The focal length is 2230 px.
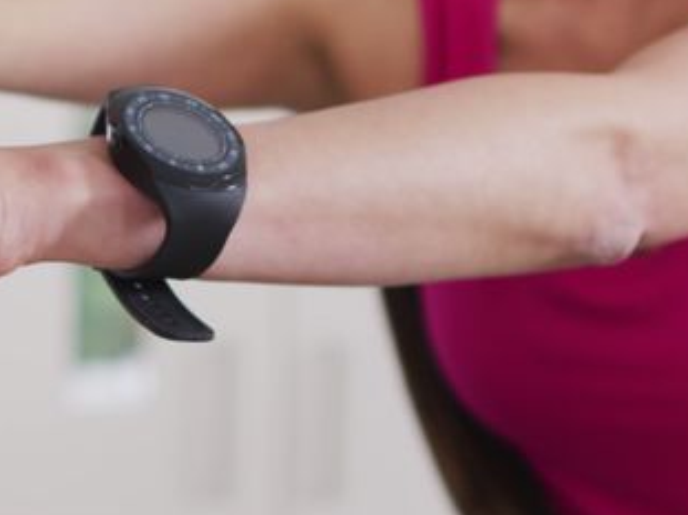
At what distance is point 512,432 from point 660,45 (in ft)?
1.57

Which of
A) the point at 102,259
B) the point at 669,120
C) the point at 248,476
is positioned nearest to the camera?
the point at 102,259

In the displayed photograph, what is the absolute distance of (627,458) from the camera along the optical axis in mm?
1421

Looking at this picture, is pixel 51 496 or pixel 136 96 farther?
pixel 51 496

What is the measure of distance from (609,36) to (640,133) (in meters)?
0.45

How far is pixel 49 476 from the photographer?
2899 mm

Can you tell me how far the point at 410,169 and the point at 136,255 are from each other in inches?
5.3

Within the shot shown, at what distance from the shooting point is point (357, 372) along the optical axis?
2883 millimetres

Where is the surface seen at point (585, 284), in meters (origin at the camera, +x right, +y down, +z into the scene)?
(0.15, 0.02, 1.37)

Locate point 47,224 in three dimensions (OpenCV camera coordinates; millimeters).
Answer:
(-108, -12, 809)

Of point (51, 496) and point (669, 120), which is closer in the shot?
point (669, 120)

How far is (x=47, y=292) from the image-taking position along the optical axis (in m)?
2.92

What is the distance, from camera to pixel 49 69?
1363 millimetres

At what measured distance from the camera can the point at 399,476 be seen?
2862 mm

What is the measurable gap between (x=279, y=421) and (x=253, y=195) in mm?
2051

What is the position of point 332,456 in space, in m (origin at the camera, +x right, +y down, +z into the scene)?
(-0.01, 0.26, 2.88)

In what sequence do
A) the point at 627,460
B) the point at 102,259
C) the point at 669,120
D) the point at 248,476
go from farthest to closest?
the point at 248,476, the point at 627,460, the point at 669,120, the point at 102,259

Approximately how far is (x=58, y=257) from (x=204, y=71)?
65cm

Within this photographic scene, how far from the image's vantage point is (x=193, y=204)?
2.70 ft

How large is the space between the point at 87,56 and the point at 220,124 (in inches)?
21.5

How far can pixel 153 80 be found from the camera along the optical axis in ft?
4.77

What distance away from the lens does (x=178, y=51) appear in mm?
1433

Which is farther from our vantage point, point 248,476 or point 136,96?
point 248,476
